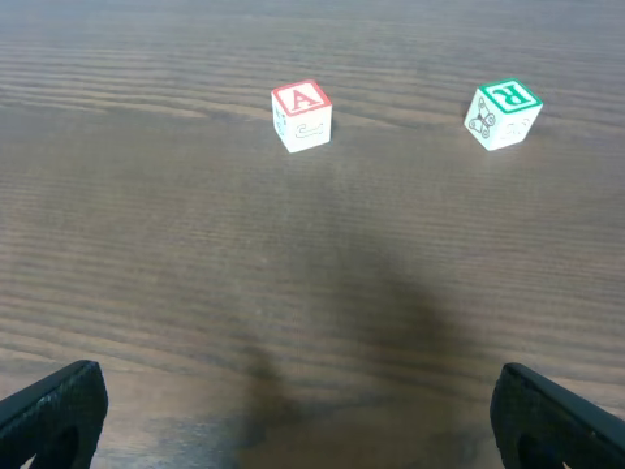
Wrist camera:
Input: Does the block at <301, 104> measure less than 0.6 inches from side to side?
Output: No
